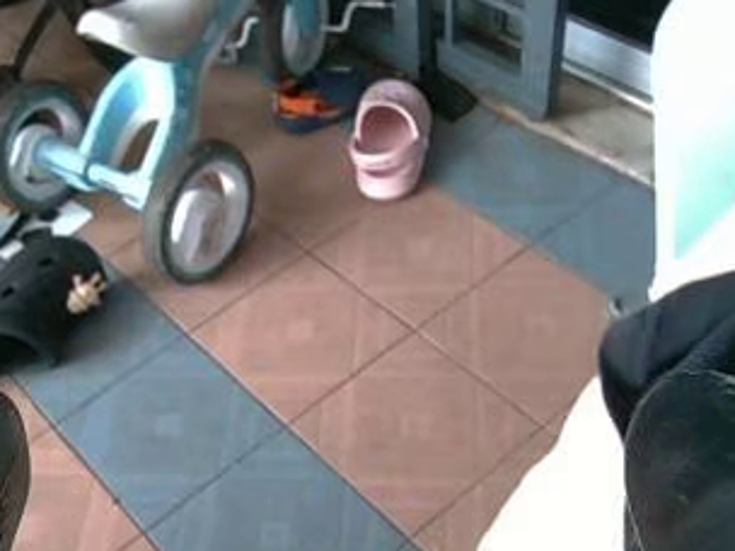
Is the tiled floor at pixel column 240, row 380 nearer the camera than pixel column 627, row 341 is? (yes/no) No
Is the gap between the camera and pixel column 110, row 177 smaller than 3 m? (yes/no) Yes
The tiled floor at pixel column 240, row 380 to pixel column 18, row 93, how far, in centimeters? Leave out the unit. 48.8
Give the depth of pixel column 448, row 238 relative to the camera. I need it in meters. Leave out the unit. 1.206
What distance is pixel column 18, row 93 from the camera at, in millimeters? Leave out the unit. 1246
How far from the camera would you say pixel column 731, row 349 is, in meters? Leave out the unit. 0.300
